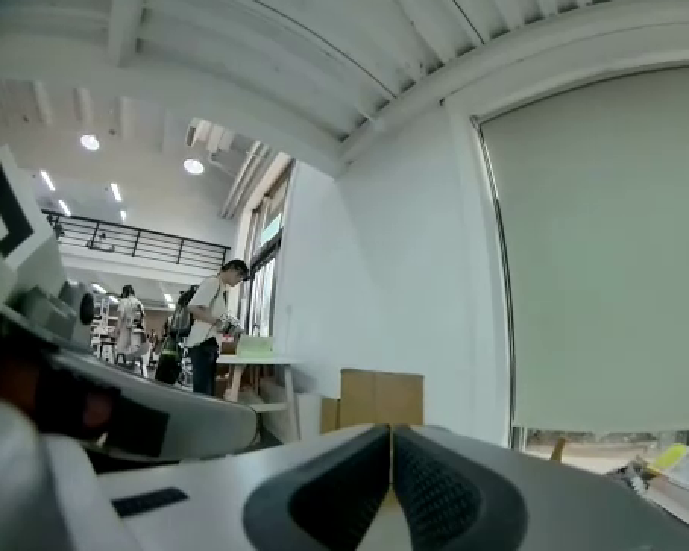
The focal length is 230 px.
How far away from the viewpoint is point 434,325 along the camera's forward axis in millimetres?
1017

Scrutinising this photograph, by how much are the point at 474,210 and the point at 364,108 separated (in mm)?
1313

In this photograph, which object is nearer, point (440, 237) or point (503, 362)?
point (503, 362)

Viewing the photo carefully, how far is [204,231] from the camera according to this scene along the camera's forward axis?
6.374 metres

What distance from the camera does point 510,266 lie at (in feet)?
3.112

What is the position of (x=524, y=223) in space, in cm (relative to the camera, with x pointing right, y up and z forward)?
(87.8, 29.5, 93.0)

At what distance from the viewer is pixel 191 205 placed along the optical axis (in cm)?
621.6

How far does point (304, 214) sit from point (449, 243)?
189.0cm

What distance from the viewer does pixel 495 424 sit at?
2.117 feet

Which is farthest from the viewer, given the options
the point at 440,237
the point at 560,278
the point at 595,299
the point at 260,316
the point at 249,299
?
the point at 249,299

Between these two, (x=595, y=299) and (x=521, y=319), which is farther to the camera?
(x=521, y=319)

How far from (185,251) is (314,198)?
5419 mm

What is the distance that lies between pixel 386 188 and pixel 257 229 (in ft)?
16.478

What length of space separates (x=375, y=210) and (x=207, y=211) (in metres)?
6.646

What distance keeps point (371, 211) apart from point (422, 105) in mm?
853

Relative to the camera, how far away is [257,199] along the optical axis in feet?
19.888

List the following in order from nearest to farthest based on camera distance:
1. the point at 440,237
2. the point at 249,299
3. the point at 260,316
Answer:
the point at 440,237
the point at 260,316
the point at 249,299

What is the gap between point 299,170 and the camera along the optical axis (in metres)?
3.147

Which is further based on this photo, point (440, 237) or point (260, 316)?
point (260, 316)

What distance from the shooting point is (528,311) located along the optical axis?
82.5cm

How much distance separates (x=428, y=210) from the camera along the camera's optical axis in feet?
3.987

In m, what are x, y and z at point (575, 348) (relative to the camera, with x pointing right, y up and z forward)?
(0.952, -0.272, 0.617)

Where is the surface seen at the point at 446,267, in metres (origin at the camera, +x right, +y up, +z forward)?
(0.492, 0.047, 1.039)
